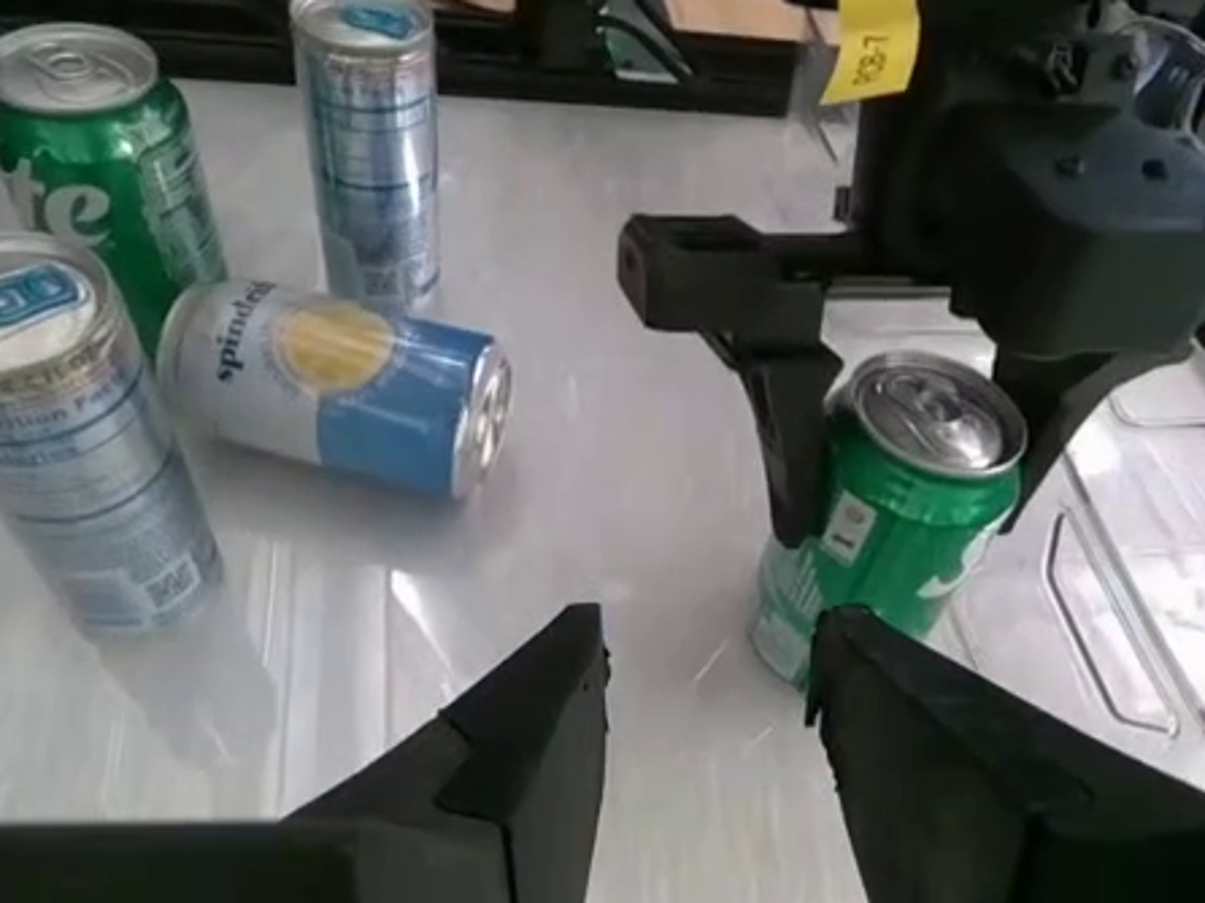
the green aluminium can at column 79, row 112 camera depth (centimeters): 29.0
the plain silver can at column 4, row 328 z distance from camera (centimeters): 21.6
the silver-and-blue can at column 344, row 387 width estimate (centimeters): 6.2
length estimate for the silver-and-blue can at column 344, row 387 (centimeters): 12.8
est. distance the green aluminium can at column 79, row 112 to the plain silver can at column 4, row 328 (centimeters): 11.7
